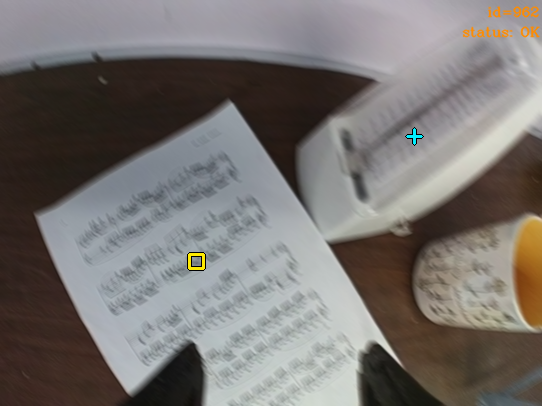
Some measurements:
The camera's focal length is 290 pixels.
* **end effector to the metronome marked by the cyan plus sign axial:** 8.2cm
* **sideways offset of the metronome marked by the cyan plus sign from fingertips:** right 7.3cm
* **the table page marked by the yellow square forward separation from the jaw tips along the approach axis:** 11.8cm
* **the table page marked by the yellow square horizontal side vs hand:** left
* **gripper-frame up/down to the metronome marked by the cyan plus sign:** up 6.6cm
